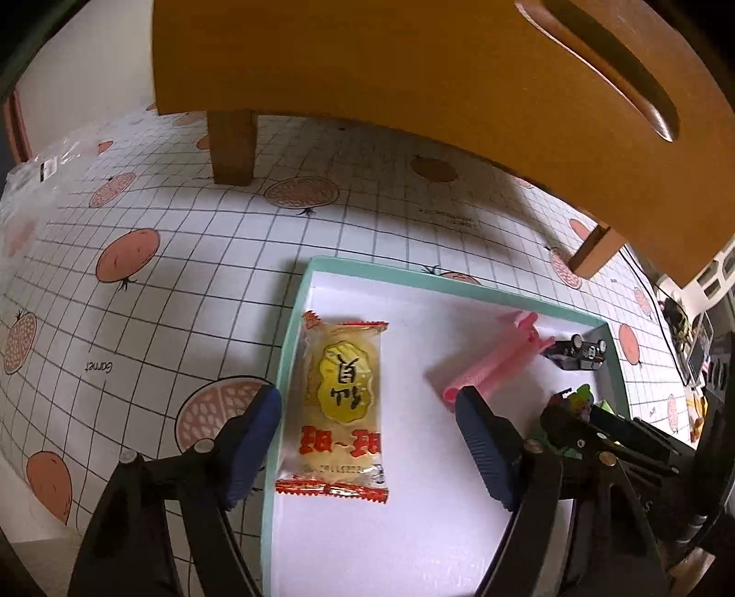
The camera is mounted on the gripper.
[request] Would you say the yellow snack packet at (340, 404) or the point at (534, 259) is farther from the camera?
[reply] the point at (534, 259)
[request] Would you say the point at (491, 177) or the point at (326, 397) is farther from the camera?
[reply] the point at (491, 177)
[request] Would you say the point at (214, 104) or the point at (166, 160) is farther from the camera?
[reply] the point at (166, 160)
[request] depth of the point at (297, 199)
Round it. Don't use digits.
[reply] twenty-five centimetres
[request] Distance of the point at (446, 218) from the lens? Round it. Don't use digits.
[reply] twenty-eight centimetres
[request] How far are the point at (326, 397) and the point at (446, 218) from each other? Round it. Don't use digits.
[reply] twenty-three centimetres
